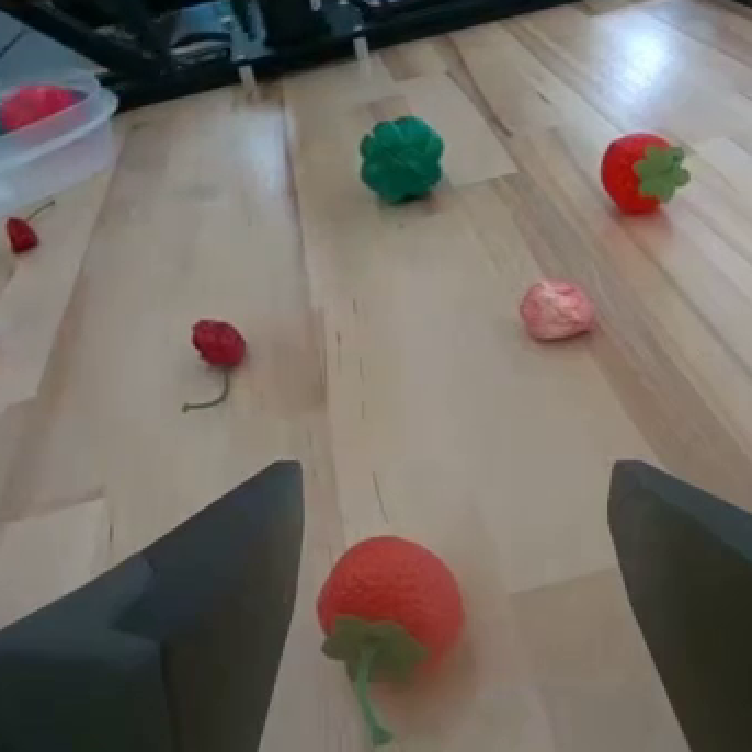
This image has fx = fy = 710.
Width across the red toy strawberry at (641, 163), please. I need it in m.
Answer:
0.039 m
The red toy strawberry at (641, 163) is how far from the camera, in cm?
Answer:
34.4 cm
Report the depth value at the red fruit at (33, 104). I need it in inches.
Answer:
22.0 in
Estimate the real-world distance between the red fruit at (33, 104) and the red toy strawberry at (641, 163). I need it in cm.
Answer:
47.1 cm
